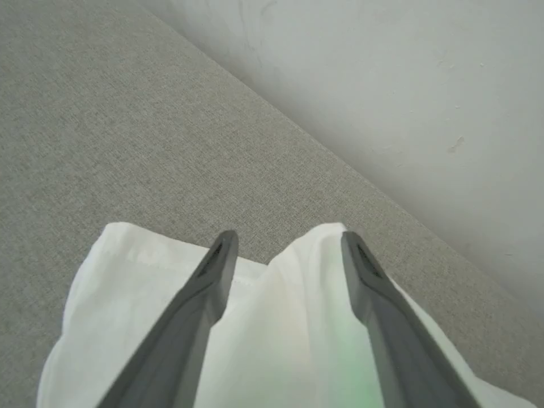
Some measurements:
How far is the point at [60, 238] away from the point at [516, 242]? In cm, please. 33.6
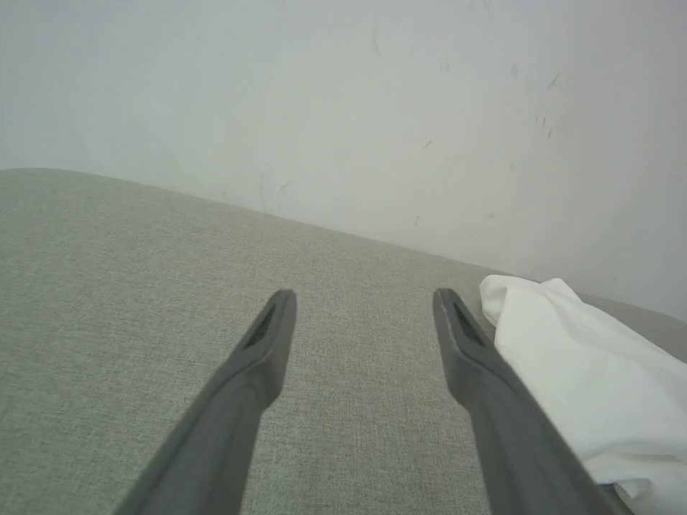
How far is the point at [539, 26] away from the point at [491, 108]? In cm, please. 11.8
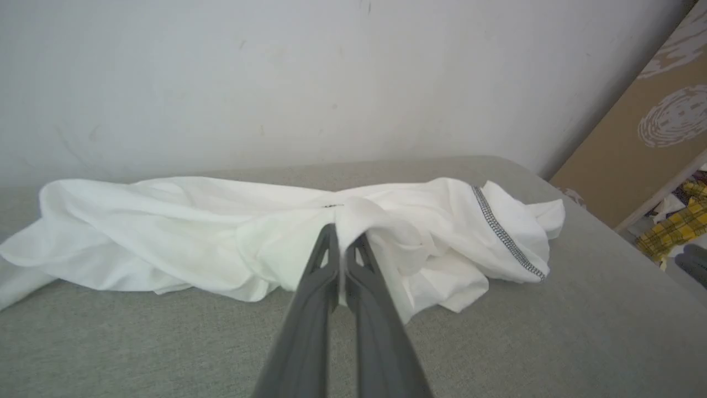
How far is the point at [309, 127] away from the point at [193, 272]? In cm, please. 32.9
